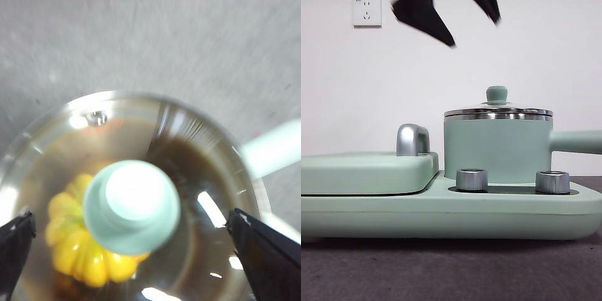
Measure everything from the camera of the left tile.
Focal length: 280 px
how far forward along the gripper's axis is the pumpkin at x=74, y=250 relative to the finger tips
Roughly 4.9 centimeters.

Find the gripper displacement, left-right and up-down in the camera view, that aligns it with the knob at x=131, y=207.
Move 0.2 centimeters to the left and 0.4 centimeters up.

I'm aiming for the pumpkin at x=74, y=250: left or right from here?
Hmm, left.

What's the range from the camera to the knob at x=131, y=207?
Close to 12.5 centimeters.

